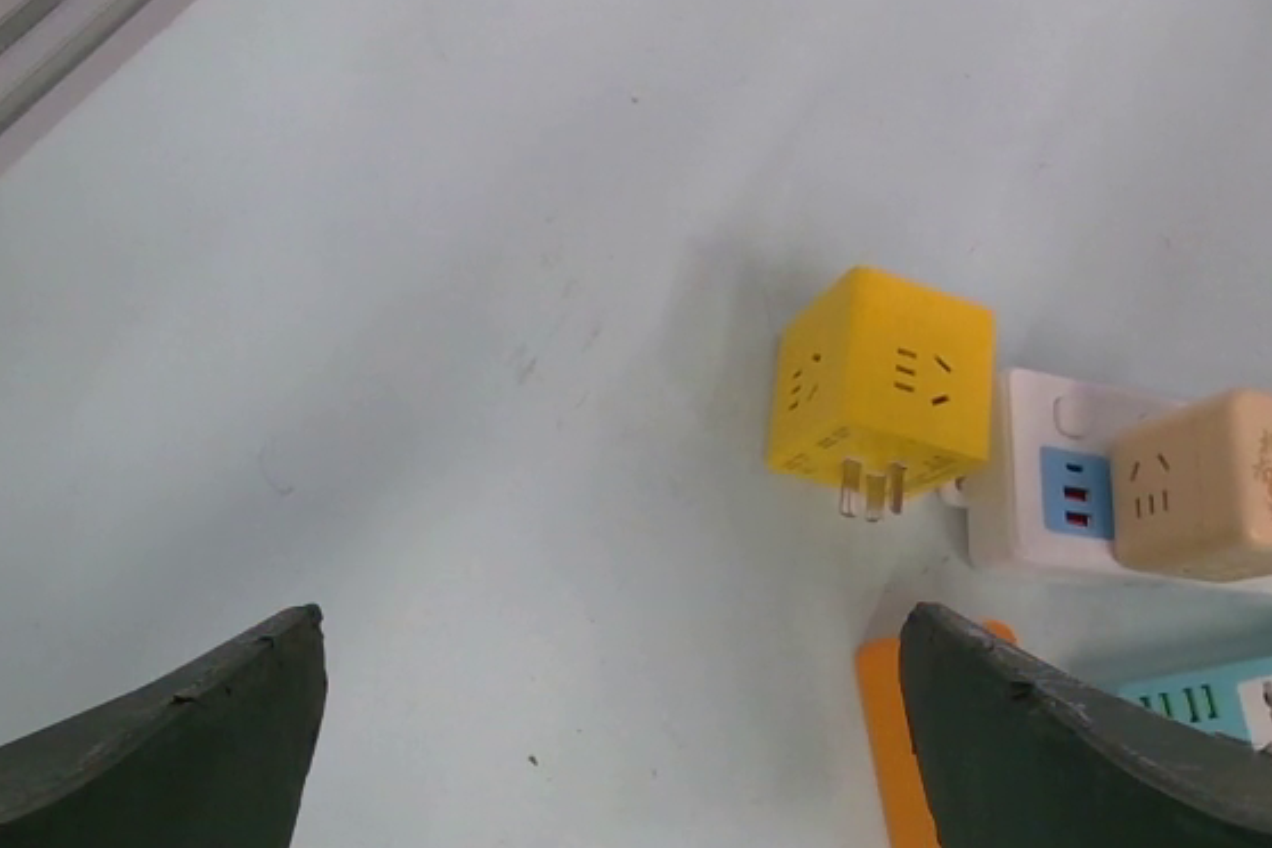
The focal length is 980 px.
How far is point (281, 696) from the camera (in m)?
0.129
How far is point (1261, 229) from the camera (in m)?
0.491
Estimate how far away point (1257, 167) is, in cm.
50.2
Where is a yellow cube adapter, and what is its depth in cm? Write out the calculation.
Location: (885, 372)
Endpoints: (868, 515), (900, 278)
Apparent size = sqrt((900 - 868)**2 + (515 - 278)**2) = 239 px
True size ~ 8.3 cm
Distance from the camera = focal length * true size / apparent size = 980 * 8.3 / 239 = 34.0 cm
